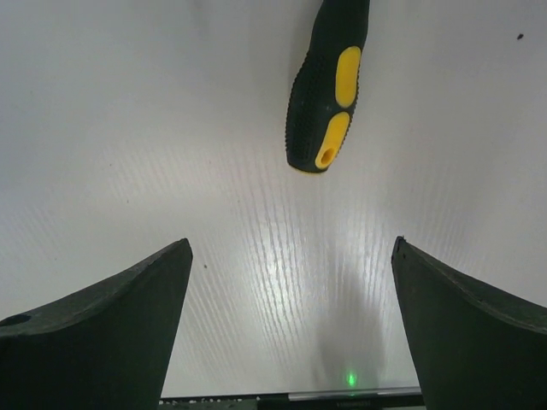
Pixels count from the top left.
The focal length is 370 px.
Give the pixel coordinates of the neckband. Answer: neckband not visible
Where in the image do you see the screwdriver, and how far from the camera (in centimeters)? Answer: (320, 94), 15 centimetres
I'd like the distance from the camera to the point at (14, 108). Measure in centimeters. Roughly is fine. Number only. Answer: 19
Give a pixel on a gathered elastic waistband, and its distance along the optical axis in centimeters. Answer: no gathered elastic waistband in this image
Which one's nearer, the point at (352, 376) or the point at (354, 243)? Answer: point at (354, 243)
